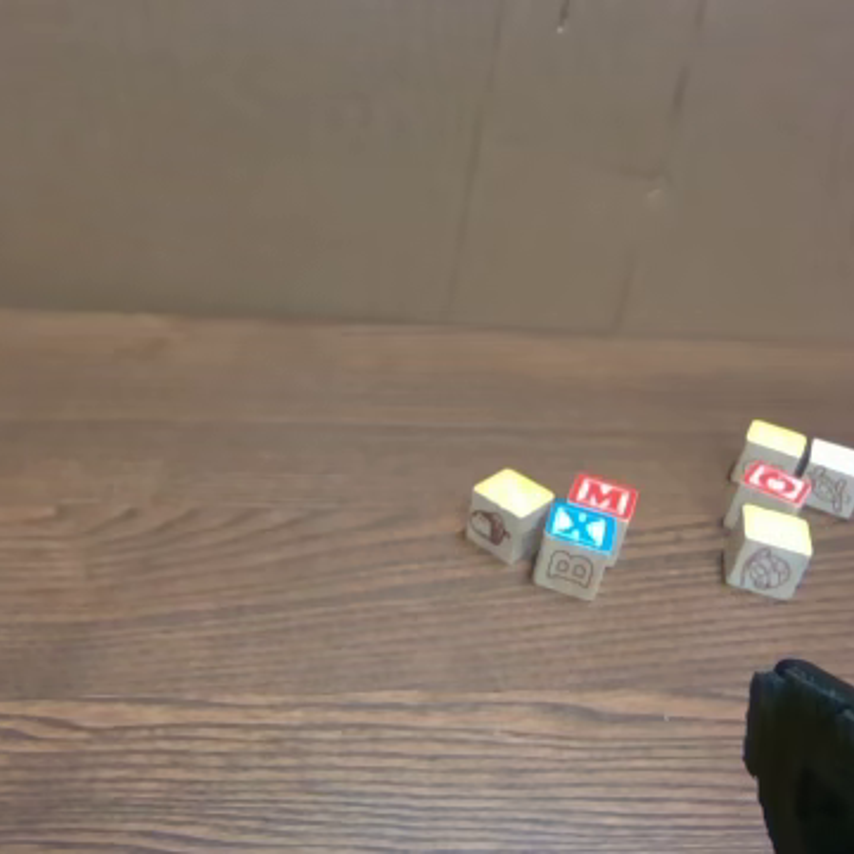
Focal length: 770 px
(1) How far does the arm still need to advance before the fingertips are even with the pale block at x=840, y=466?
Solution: 30.7 centimeters from the fingertips.
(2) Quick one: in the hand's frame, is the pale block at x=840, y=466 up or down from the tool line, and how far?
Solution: The gripper should go 13.6 centimeters down.
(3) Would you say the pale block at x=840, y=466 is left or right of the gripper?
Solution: Right!
